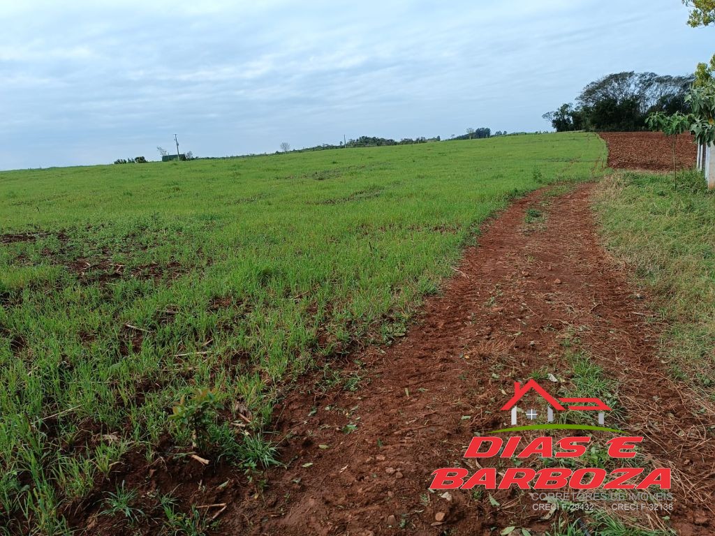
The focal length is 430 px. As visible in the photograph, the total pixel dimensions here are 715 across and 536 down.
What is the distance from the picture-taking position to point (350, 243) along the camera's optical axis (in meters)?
7.43

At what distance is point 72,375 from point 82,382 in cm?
24

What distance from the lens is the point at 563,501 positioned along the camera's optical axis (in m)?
2.19

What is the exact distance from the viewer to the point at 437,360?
3.72 metres

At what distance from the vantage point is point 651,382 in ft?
10.5

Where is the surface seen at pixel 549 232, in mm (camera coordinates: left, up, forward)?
(-3572, 655, 7969)

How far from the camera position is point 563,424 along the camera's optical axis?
2730 millimetres

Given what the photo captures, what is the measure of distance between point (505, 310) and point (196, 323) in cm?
320

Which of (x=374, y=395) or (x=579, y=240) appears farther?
(x=579, y=240)

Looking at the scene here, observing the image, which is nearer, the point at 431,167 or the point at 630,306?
the point at 630,306

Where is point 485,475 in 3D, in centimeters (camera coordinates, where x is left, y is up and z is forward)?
(-72, -116, 240)

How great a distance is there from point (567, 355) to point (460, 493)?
179 cm

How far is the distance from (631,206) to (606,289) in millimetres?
4812

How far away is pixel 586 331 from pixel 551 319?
35 centimetres

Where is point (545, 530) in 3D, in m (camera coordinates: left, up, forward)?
(-0.90, -1.26, 2.06)

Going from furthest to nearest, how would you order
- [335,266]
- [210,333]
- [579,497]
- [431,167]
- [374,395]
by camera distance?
[431,167]
[335,266]
[210,333]
[374,395]
[579,497]

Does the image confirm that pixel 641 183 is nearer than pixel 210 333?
No

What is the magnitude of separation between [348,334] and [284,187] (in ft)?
45.7

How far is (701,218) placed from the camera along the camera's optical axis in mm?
7059

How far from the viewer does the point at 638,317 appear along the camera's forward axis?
4.25 metres

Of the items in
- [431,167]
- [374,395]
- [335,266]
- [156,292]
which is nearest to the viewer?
[374,395]

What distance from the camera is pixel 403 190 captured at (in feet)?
45.3

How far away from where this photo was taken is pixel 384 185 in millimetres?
15633
